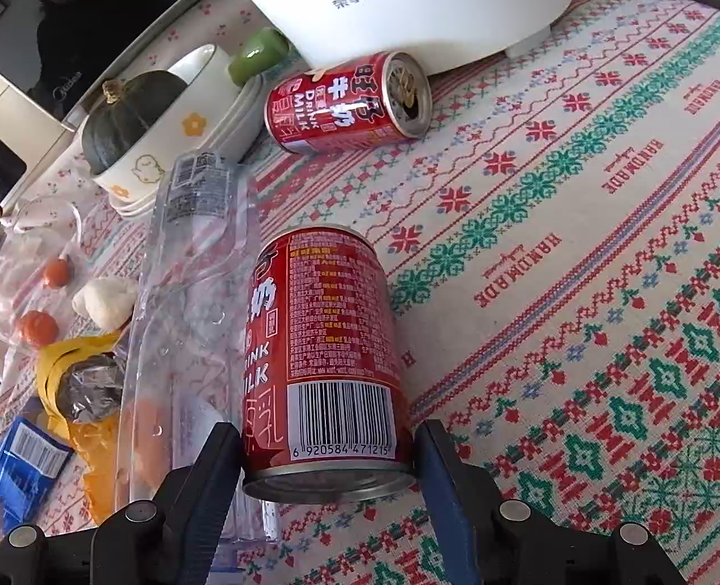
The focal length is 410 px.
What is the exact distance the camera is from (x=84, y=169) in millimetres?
420

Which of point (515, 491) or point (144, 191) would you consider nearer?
point (515, 491)

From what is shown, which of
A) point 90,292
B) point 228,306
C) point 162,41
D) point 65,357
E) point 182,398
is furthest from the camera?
point 162,41

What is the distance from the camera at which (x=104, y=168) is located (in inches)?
10.39

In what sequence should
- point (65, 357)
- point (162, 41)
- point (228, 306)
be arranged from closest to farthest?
point (228, 306), point (65, 357), point (162, 41)

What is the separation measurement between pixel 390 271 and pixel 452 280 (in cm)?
3.0

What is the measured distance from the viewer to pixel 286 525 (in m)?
0.141

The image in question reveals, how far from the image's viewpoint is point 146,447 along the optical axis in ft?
0.401

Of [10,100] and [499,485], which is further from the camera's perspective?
[10,100]

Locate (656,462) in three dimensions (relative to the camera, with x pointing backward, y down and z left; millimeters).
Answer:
(-92, 47, -87)

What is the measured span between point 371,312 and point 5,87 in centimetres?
59.2

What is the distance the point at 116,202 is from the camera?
305mm

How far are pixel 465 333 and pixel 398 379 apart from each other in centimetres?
5.3

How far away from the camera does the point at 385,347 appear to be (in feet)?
0.343

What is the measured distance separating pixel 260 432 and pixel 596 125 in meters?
0.188

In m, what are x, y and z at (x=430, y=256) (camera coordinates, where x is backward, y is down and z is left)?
(-0.174, -0.015, -0.030)

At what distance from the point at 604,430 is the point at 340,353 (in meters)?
0.083

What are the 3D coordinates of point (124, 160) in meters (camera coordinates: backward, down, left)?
(-0.252, -0.095, 0.163)

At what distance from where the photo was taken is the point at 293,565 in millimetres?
130

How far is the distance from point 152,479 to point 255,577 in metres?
0.062

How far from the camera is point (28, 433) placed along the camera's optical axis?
22.2cm

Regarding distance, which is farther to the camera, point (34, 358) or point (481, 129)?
point (34, 358)

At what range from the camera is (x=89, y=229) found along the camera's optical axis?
41.2cm
